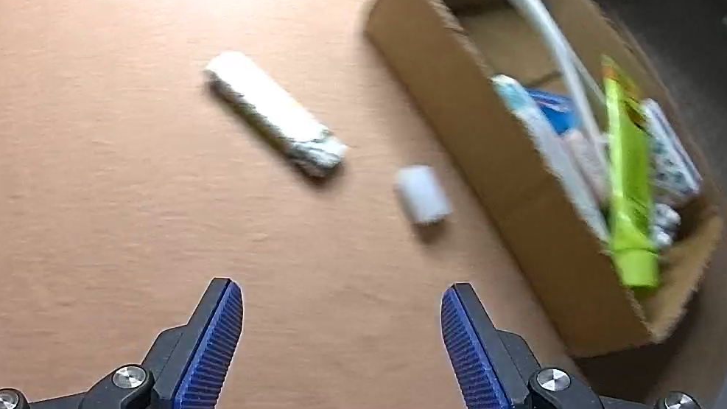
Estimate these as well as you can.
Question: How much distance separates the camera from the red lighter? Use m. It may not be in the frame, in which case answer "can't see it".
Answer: can't see it

